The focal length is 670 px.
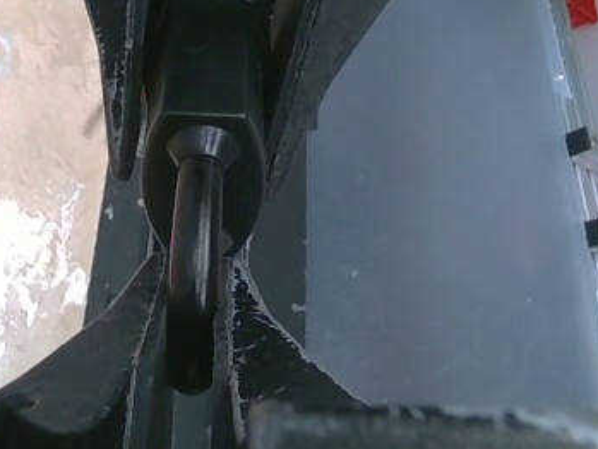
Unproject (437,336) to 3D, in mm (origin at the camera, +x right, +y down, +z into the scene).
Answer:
(106, 86, 542)

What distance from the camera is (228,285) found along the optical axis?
4.71 inches

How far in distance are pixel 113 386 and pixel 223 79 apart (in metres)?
0.066

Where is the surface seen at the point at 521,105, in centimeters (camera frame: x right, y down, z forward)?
(24.9, -13.5, 76.6)

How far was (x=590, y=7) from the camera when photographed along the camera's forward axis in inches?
108.97

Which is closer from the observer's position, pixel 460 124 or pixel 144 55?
pixel 144 55

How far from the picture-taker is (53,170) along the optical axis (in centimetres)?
37.5

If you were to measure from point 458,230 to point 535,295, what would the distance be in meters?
0.112

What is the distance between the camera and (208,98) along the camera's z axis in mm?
121

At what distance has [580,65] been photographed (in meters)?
0.909

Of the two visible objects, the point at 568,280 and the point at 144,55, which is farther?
the point at 568,280

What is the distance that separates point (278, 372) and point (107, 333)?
0.028 meters

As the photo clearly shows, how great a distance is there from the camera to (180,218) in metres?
0.116

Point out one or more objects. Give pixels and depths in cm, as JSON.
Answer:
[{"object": "shackle", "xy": [192, 237], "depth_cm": 11.3}, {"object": "black padlock", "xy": [204, 67], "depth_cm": 12.4}]

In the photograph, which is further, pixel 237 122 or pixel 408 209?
pixel 408 209

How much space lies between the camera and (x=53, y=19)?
15.86 inches

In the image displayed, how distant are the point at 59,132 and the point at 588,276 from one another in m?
0.576

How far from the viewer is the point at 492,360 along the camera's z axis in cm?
57.8
